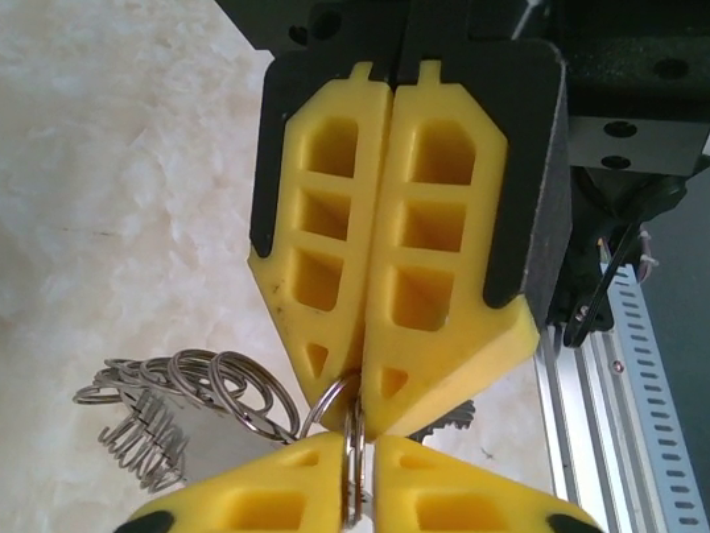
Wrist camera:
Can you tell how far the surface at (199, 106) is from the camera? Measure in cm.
41.9

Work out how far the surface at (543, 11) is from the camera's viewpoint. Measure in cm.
7.9

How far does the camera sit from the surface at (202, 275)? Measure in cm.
35.0

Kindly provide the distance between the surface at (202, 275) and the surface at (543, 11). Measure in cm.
30.4

